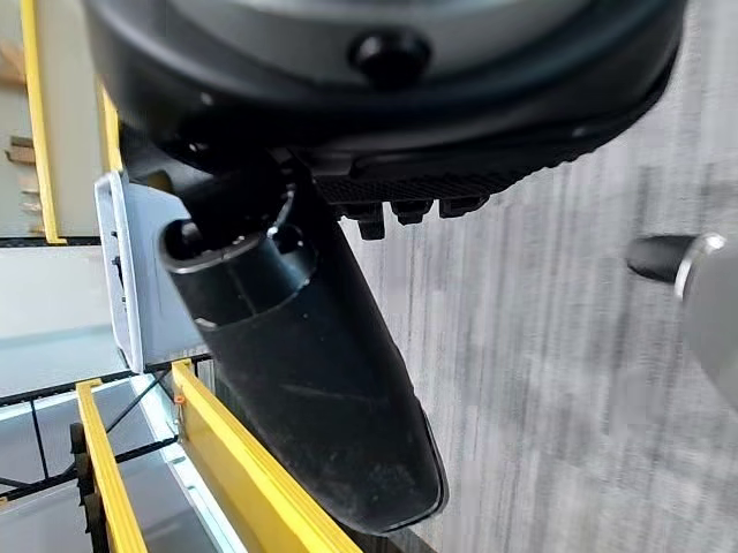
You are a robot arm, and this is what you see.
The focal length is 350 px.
How far away from the viewer does the point at (718,212) sit? In centimetres, please.
Answer:
43.9 centimetres
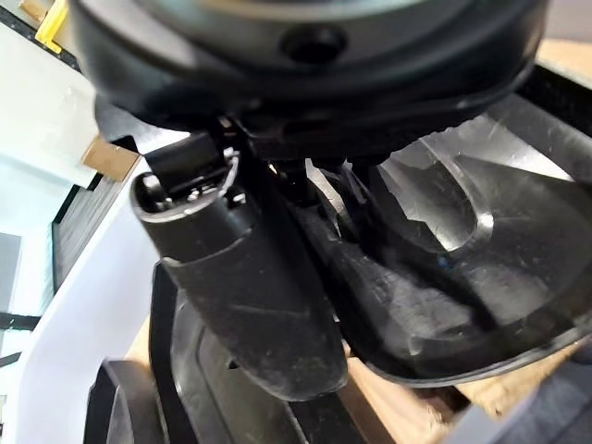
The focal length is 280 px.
How far away from the viewer does the point at (214,241) sit? In centimetres, please.
Answer:
6.3 centimetres
